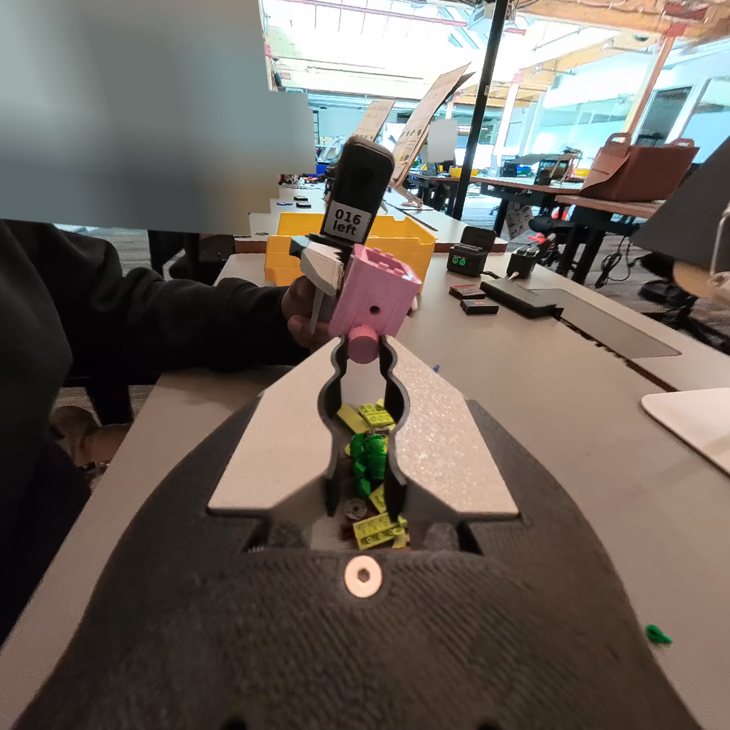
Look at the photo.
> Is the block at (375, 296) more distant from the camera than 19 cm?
No.
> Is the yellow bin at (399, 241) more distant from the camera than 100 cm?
No.
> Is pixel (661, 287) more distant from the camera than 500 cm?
No.
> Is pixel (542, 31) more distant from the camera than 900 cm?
No.
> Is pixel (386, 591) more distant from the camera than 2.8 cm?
Yes.
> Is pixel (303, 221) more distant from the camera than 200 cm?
No.
